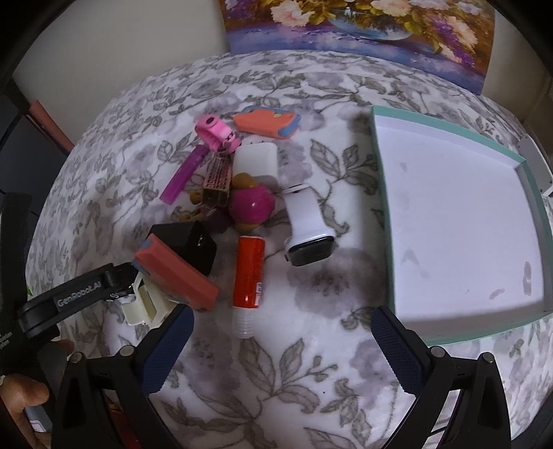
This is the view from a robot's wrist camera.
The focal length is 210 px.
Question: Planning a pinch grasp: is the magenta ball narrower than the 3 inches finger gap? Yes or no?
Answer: Yes.

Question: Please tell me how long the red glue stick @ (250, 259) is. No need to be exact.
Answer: Roughly 3 inches.

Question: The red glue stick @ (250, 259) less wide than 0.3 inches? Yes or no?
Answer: No.

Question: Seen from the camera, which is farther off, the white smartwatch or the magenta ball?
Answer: The magenta ball.

